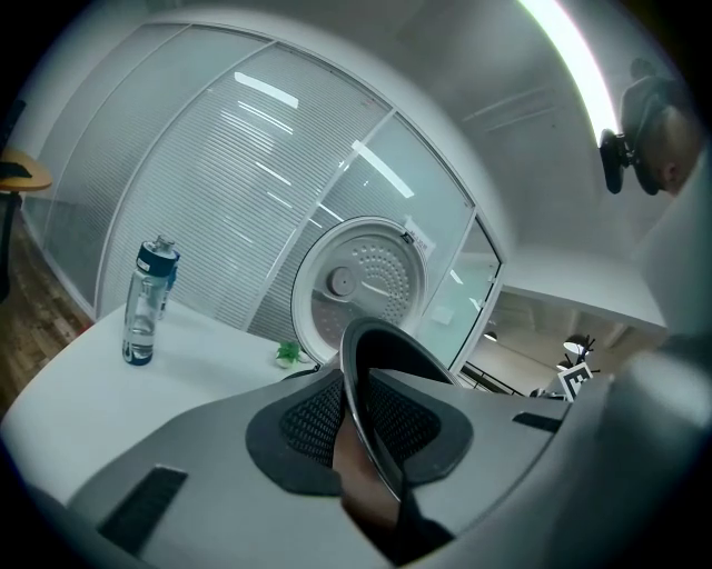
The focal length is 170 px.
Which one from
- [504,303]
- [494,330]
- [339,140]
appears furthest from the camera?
[494,330]

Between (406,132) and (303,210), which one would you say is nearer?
(303,210)

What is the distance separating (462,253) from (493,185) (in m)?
0.953

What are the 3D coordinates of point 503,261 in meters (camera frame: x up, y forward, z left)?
(0.310, 1.701, -1.859)

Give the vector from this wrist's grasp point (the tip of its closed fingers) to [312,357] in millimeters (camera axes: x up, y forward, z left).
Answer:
(-51, 123, 71)

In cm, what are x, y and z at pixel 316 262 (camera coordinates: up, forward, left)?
(3.1, 21.9, 5.1)

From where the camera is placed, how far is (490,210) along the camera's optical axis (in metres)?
1.417

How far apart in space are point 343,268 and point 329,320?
3.27 inches

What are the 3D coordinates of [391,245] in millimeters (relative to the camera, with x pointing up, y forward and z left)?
(72, 284, -62)

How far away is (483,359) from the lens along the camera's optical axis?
378.9 centimetres

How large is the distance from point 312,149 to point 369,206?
479 mm

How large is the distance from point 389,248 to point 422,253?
0.072 metres

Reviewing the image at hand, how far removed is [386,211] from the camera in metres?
1.027

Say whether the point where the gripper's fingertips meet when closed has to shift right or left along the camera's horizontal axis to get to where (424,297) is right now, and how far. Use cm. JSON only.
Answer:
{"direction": "right", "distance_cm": 13.8}

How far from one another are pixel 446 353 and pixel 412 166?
187.0 cm

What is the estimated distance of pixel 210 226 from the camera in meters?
0.683

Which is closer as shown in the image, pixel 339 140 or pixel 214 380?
pixel 214 380

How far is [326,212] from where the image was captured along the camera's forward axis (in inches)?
35.20

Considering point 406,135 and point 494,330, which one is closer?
point 406,135

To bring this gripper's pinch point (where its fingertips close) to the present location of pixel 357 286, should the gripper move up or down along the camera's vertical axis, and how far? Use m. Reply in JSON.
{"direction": "up", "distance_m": 0.054}

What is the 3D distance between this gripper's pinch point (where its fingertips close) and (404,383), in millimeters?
33

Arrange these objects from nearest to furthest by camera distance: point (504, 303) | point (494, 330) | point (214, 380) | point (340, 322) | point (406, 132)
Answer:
point (340, 322) < point (214, 380) < point (406, 132) < point (504, 303) < point (494, 330)

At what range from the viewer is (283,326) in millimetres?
923

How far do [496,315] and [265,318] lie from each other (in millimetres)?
5045

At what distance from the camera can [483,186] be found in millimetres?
1328

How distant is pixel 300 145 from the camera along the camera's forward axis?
2.483ft

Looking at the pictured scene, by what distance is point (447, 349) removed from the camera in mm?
1681
